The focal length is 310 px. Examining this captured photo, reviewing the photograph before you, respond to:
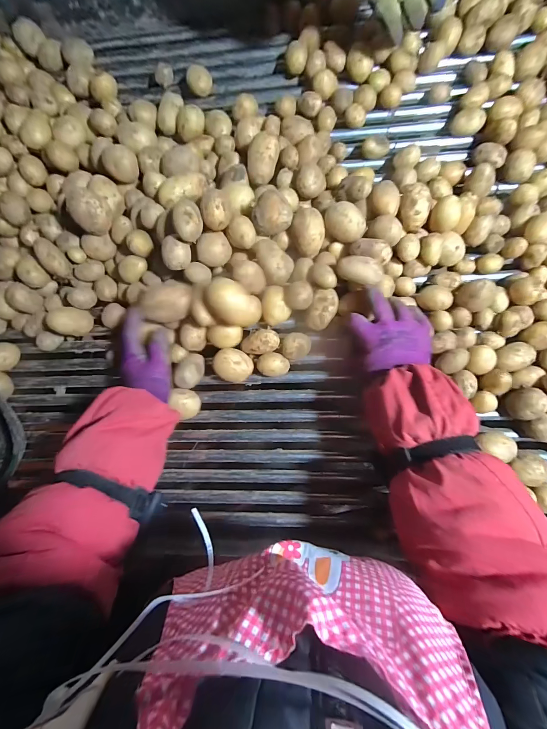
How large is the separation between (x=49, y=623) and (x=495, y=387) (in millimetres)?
543

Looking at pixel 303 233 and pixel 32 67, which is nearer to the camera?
pixel 303 233

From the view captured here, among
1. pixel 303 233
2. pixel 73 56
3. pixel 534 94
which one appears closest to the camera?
pixel 303 233

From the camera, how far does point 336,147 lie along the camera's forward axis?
50.3cm

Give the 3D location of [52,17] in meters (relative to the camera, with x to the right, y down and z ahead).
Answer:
(-0.424, -0.667, 0.586)

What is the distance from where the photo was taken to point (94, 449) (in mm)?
349

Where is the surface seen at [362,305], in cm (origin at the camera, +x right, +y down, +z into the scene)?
(12.6, -8.3, 42.9)

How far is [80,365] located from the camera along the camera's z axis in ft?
1.719

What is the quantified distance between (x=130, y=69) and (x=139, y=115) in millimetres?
146

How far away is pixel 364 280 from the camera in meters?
0.429

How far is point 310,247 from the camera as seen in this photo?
453 mm

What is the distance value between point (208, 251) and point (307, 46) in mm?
435

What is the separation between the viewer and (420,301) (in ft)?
1.538

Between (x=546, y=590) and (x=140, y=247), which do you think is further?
(x=140, y=247)

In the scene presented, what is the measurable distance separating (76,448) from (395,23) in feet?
2.377

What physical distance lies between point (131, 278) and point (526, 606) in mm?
573

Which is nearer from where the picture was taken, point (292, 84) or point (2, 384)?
point (2, 384)

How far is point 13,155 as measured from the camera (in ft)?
1.601

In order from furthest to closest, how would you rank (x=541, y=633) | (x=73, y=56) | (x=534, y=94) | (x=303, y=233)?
(x=73, y=56)
(x=534, y=94)
(x=303, y=233)
(x=541, y=633)

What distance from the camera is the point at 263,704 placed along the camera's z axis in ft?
0.475

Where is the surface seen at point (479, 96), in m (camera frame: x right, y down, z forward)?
(0.336, -0.437, 0.499)

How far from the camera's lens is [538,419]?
424 mm

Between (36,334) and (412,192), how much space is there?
63.2 cm
